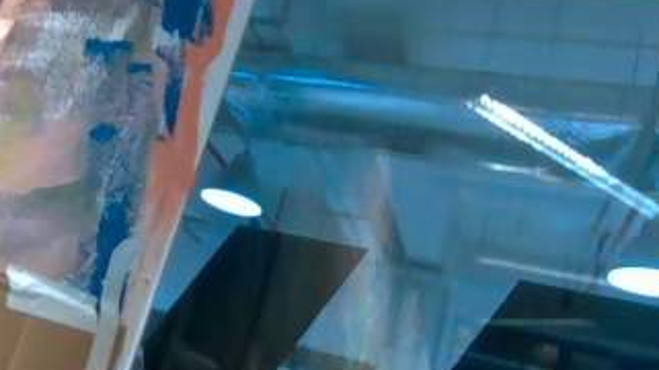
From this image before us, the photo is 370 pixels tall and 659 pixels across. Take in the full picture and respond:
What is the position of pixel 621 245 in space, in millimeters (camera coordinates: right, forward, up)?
(374, 894, -80)

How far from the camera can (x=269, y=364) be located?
0.919 meters

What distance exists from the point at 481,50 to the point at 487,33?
0.030 metres

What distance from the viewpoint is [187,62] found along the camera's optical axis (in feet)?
3.271

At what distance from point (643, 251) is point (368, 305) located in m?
0.358

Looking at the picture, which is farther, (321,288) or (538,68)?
(538,68)

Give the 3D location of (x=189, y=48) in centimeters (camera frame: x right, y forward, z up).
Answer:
(-21.1, 99.9, 20.4)

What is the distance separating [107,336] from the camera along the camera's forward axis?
87.7 cm

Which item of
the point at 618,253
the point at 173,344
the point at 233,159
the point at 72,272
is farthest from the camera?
the point at 233,159

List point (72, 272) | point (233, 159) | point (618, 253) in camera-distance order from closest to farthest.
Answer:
point (72, 272)
point (618, 253)
point (233, 159)

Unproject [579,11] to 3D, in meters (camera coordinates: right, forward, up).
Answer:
(0.369, 1.047, 0.256)

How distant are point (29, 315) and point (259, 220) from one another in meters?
0.378

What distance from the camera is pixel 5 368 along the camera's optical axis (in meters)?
0.693

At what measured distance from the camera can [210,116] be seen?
1.079 meters

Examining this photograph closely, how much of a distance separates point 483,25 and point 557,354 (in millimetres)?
506

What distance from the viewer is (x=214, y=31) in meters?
1.061

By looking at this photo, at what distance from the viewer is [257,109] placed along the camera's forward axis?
1.077 m

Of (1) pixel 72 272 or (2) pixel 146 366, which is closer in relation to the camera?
(1) pixel 72 272

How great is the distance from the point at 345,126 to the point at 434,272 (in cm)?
26.6

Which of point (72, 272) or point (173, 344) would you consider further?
point (173, 344)

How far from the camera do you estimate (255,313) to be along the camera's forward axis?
3.118ft

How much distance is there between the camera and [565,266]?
895 millimetres

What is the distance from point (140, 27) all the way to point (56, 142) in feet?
0.702
